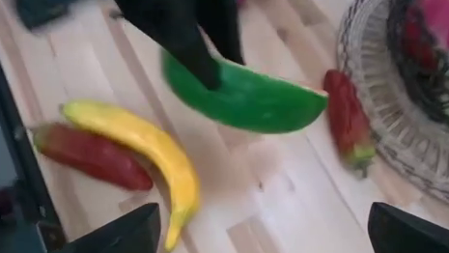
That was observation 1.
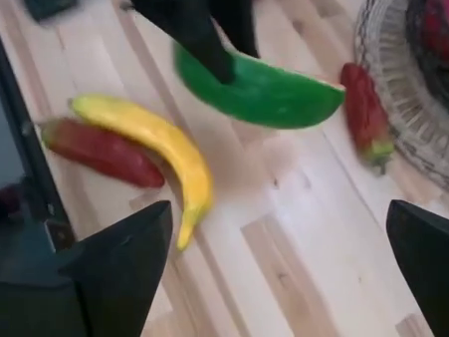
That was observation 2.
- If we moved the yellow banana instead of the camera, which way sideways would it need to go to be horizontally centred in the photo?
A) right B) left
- A)
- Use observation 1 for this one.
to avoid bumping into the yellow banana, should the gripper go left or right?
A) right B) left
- A)
